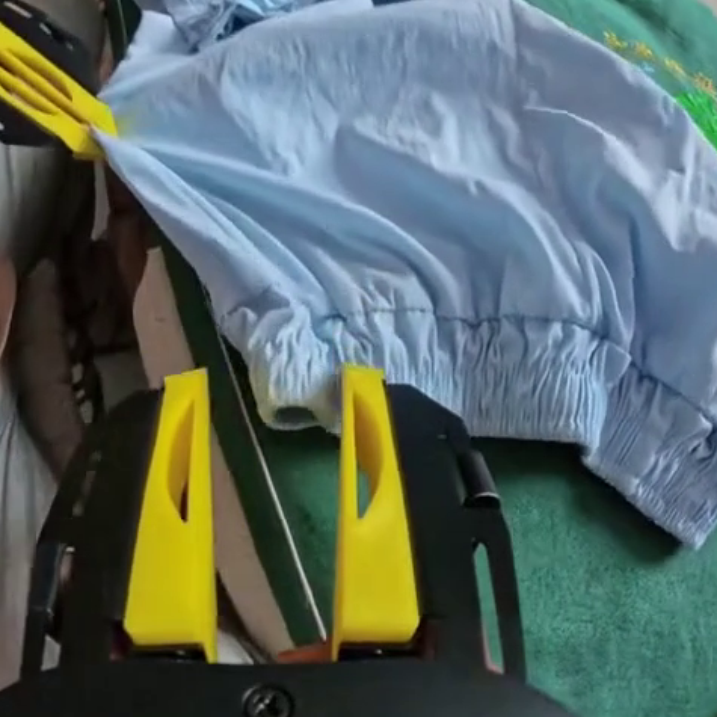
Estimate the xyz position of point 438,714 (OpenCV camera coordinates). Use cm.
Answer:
(1.2, 4.4, 4.3)

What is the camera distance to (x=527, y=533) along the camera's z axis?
24.3 cm

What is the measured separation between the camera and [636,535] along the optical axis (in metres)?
0.245

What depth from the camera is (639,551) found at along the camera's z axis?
24.1cm

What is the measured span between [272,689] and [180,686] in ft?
0.040

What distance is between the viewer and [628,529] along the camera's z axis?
0.246 m

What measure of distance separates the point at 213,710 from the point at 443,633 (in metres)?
0.037

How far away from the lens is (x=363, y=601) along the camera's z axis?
0.207 feet

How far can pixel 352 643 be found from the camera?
0.059 meters

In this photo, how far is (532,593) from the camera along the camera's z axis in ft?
0.762

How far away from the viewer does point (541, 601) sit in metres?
0.232

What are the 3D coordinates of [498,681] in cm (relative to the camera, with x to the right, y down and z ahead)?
(2.1, 4.3, 4.7)

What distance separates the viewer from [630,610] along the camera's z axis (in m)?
0.228

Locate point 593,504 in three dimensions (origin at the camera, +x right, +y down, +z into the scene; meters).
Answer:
(0.157, 0.091, 0.251)
